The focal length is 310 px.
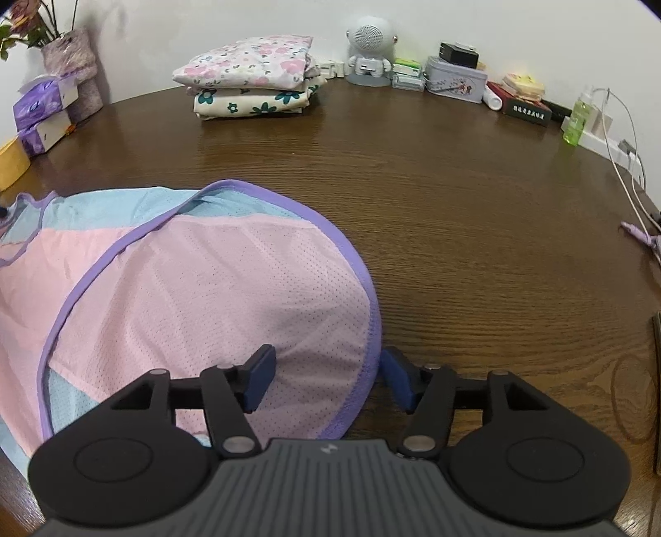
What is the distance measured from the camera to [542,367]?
161mm

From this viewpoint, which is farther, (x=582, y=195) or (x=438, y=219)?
(x=582, y=195)

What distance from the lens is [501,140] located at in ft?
1.159

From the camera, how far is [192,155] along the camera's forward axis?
308 mm

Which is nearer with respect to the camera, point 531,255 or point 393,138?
point 531,255

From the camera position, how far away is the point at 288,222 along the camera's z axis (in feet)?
0.752

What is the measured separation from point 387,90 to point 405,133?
182mm

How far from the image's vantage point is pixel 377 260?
21.4 cm

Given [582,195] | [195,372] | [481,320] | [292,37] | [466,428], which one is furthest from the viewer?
[292,37]

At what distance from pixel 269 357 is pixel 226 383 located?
0.153 ft

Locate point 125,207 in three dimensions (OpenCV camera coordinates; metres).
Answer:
(-0.199, -0.071, 0.246)

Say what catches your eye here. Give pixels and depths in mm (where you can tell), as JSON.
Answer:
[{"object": "green bottle", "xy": [578, 120]}, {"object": "brown wooden table", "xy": [475, 231], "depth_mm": 234}, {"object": "tin", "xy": [455, 79], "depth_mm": 423}]

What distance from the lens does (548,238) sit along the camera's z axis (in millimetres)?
234

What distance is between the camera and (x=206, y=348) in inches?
6.62

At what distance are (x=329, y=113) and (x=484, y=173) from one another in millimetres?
216

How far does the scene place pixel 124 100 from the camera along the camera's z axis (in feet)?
1.711

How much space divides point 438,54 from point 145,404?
656 millimetres

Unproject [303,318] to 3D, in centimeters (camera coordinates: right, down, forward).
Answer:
(-1.6, 2.3, 18.1)
